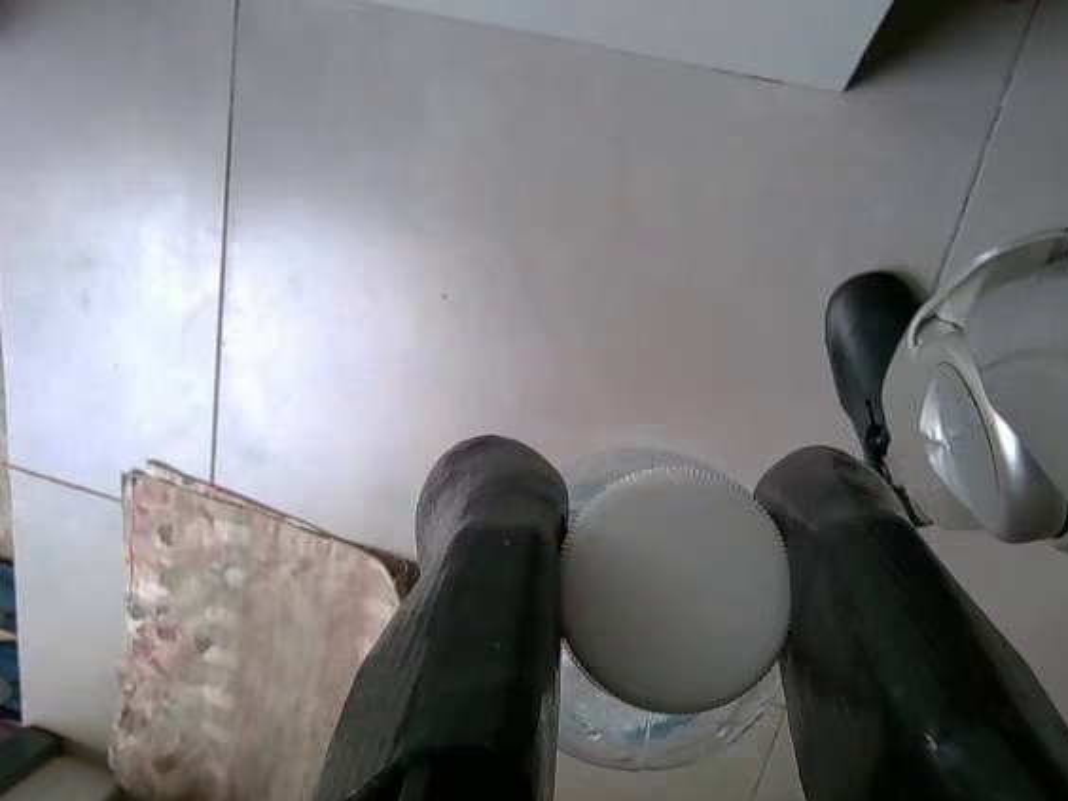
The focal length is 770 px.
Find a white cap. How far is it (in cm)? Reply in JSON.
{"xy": [675, 606], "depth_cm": 8.2}
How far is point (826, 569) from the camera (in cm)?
7.6
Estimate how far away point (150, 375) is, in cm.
72.0
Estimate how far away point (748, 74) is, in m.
0.539
